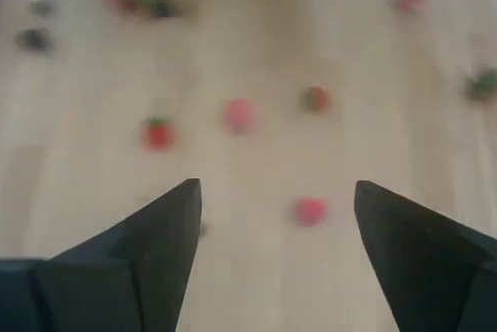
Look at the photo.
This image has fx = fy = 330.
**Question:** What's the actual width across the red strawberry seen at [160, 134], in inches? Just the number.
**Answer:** 1

